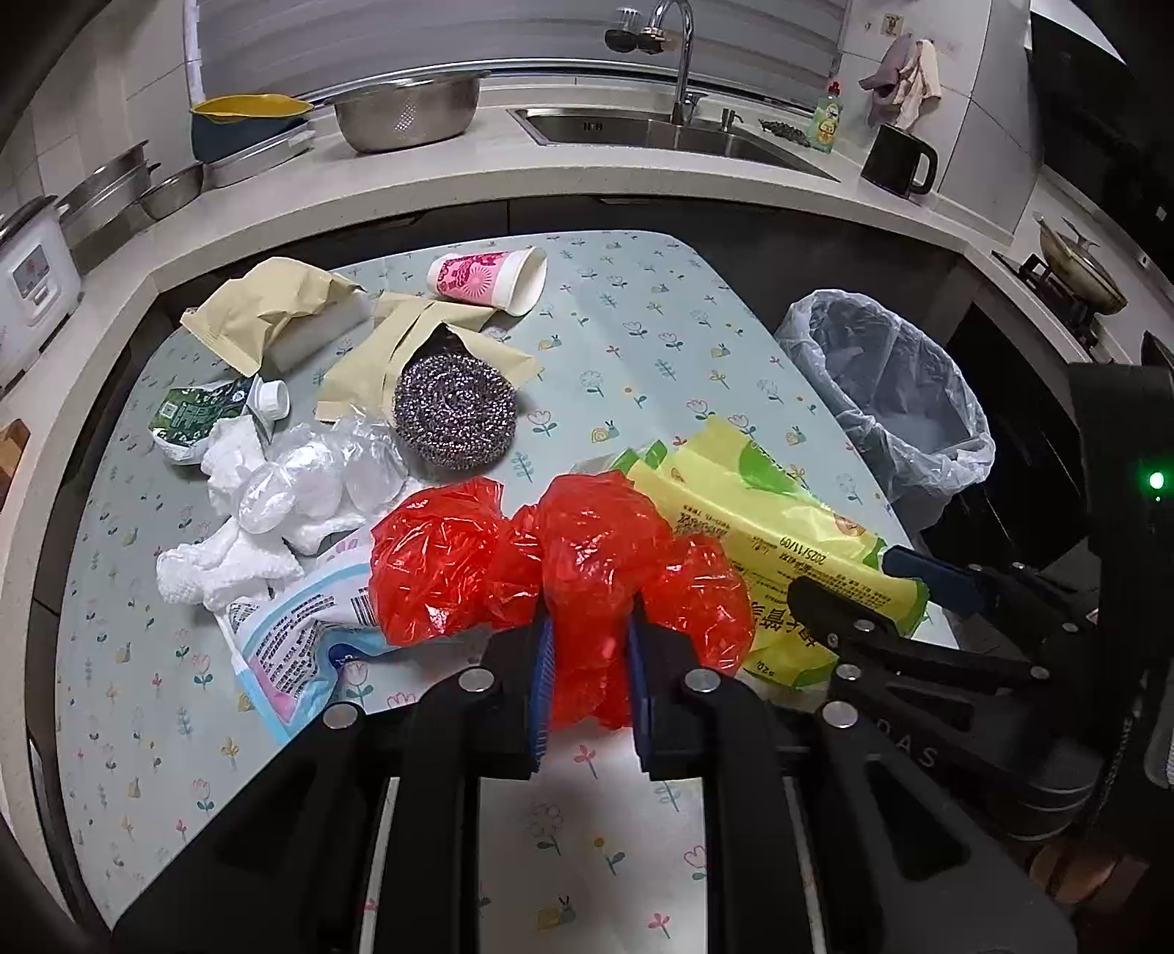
What are the camera-frame x, y, z coordinates of the blue-white wrapper, in inches? The axes are x forward, y left, z up. Answer: [6.1, 4.9, -2.7]
Relative to the camera, where is the pink paper cup? Axes are x forward, y left, z up; units are inches. Answer: [12.7, 3.1, 6.2]
In inches, what is the displacement from the camera's optical center to the black mug? Use the axes x forward, y left, z up. Answer: [25.2, -27.7, 28.3]
What are the camera-frame x, y, z coordinates of the steel scourer, in inches? The axes are x forward, y left, z up. Answer: [9.6, 2.9, 1.4]
